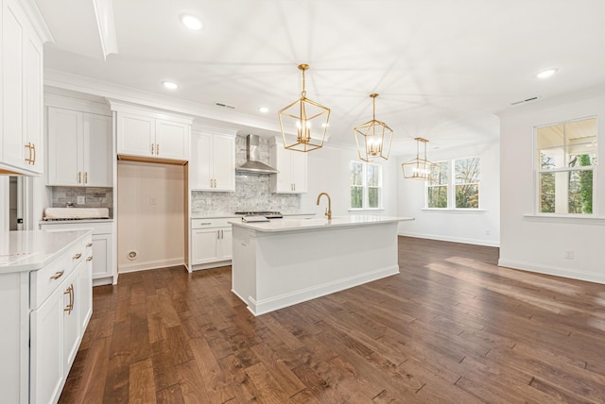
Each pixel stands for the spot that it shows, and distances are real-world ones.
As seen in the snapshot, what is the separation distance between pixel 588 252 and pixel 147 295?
6089 mm

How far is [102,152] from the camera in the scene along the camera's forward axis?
3705mm

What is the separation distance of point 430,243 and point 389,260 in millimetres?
3698

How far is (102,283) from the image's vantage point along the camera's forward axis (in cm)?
356

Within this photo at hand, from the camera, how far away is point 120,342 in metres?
2.13

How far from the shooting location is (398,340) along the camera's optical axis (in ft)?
7.05

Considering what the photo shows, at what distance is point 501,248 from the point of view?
14.9 ft

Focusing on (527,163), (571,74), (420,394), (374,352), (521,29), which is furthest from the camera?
(527,163)

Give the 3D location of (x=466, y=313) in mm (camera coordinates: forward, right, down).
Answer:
(2633, 1692, 1155)

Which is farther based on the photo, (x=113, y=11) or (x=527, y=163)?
(x=527, y=163)

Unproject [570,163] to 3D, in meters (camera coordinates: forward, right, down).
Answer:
(3.91, 4.11, -0.59)

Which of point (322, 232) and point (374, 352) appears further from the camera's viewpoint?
point (322, 232)

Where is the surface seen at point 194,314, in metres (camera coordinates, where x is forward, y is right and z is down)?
(2.64, -1.12, 1.17)

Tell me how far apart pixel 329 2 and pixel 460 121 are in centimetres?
412

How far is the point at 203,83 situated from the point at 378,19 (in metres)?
2.31

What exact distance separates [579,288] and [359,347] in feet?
11.4

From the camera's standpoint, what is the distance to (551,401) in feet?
4.91

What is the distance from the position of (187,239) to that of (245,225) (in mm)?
2125

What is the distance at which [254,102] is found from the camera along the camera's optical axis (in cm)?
404

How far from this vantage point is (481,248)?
6133mm

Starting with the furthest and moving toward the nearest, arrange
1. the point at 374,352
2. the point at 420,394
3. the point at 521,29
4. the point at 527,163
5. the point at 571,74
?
the point at 527,163 → the point at 571,74 → the point at 521,29 → the point at 374,352 → the point at 420,394

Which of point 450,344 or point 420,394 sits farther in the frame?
point 450,344

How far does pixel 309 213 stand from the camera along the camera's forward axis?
593 cm
